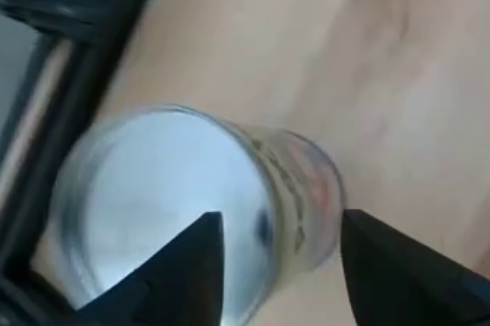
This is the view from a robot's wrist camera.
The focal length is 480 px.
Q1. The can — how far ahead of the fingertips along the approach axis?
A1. Roughly 11 millimeters.

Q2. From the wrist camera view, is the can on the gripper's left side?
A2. yes

